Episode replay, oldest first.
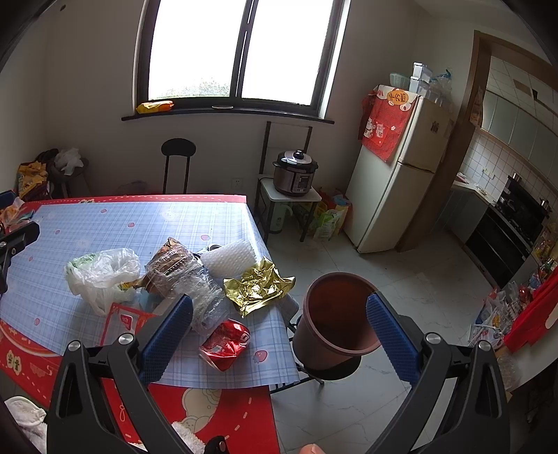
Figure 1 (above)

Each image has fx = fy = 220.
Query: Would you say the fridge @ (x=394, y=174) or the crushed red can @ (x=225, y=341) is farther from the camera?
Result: the fridge
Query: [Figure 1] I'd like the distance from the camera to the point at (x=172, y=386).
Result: 29 centimetres
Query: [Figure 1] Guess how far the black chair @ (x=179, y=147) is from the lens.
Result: 117 centimetres
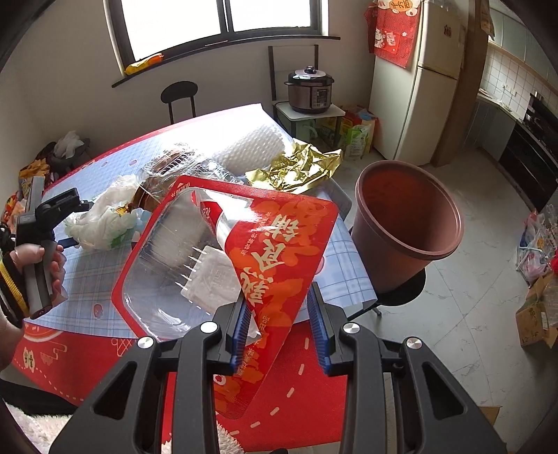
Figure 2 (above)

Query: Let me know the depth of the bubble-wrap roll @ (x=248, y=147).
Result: 34 centimetres
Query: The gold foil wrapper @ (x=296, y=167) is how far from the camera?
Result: 33 centimetres
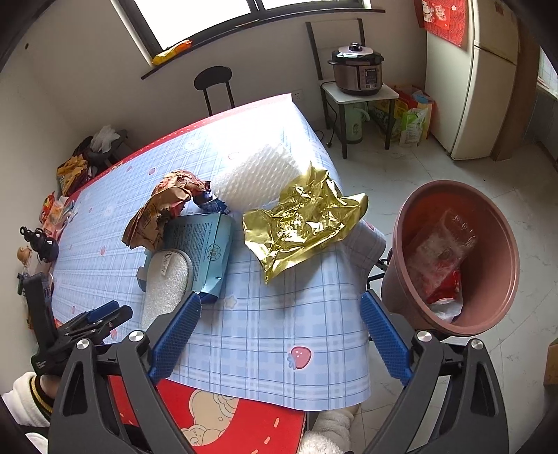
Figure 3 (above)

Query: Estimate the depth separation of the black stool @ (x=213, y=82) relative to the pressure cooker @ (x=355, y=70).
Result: 15 centimetres
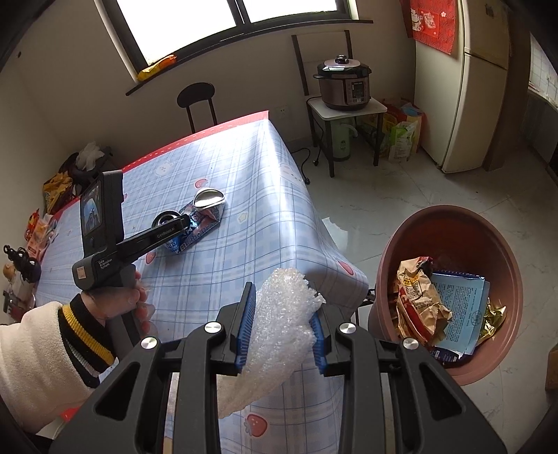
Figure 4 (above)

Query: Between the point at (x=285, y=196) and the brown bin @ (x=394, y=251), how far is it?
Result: 16 centimetres
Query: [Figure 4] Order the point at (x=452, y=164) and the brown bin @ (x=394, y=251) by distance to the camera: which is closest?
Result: the brown bin @ (x=394, y=251)
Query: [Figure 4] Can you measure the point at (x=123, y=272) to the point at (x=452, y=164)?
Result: 162 centimetres
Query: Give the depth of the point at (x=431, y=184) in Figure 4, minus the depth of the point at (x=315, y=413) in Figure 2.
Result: 92 centimetres
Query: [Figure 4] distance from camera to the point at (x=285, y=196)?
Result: 27 centimetres
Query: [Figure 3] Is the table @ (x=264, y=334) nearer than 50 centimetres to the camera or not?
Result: yes
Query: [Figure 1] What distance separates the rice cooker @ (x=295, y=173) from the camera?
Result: 133 centimetres
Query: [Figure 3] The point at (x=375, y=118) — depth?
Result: 126 centimetres
